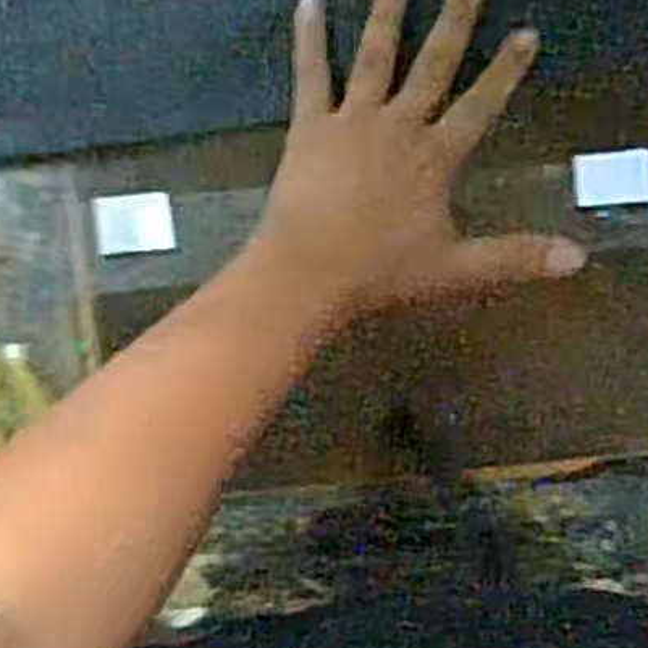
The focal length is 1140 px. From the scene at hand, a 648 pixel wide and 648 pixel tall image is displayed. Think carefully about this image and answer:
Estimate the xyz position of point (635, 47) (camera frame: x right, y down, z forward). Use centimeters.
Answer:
(16.7, -14.8, 60.2)

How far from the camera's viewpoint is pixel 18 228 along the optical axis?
2.071ft

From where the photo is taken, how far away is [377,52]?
23.39 inches

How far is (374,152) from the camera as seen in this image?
575 mm

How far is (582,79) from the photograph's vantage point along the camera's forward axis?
60.1 cm

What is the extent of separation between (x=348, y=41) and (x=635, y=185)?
0.554 ft

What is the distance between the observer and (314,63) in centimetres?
59.3

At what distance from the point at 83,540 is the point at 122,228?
245 millimetres

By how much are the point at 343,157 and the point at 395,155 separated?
2.6 centimetres

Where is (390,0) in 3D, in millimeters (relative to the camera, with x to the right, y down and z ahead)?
(35, -168, 597)

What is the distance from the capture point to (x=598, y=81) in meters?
0.601

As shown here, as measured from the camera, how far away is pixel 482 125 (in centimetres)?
58.9

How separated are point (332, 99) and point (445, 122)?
59 mm

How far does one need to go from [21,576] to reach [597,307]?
1.163 feet

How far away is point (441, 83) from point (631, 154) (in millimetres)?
107

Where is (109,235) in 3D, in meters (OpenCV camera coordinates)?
(-0.113, -0.047, 0.622)

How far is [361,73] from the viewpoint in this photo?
1.944ft

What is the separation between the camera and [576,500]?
2.046ft
